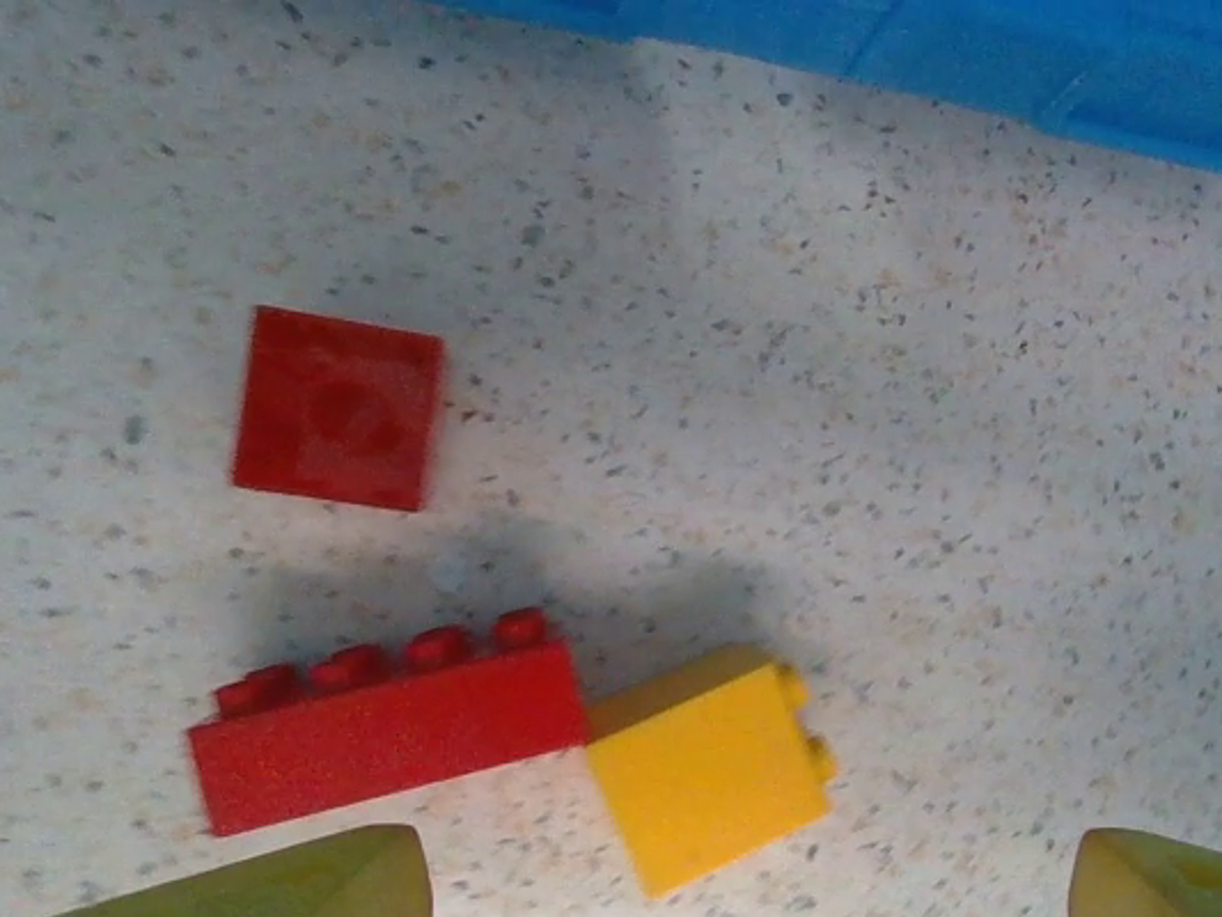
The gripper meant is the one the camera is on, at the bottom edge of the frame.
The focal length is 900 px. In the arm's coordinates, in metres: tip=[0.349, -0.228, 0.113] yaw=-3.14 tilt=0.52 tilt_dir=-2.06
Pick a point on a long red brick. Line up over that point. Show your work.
Long red brick: at (384, 723)
Going straight down, the gripper lands at: (647, 731)
Error right in the picture: about -0.045 m
Error up in the picture: about 0.003 m
Picture right, in the arm's axes = (cos(yaw), sin(yaw)) = (cos(-3.14), sin(-3.14)) = (-1.000, -0.002)
Picture up, in the arm's axes = (-sin(yaw), cos(yaw)) = (0.002, -1.000)
Move = error right * picture right + error up * picture up = -0.045 * (-1.000, -0.002) + 0.003 * (0.002, -1.000) = (0.045, -0.003) m
Target = tip + move = (0.349, -0.228) + (0.045, -0.003) = (0.394, -0.231) m
Distance to move = sqrt(0.045^2 + (-0.003)^2) = 0.045 m
Lined up before moving (within 0.02 m)? 0.045 >= 0.02, so no
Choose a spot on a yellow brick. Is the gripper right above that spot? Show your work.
Yellow brick: at (707, 769)
Going straight down, the gripper lands at: (647, 731)
Error right in the picture: about 0.011 m
Error up in the picture: about -0.008 m
Picture right, in the arm's axes = (cos(yaw), sin(yaw)) = (cos(-3.14), sin(-3.14)) = (-1.000, -0.002)
Picture up, in the arm's axes = (-sin(yaw), cos(yaw)) = (0.002, -1.000)
Move = error right * picture right + error up * picture up = 0.011 * (-1.000, -0.002) + (-0.008) * (0.002, -1.000) = (-0.011, 0.008) m
Target = tip + move = (0.349, -0.228) + (-0.011, 0.008) = (0.338, -0.220) m
Distance to move = sqrt((-0.011)^2 + 0.008^2) = 0.014 m
Lined up (within 0.02 m)? 0.014 < 0.02, so yes
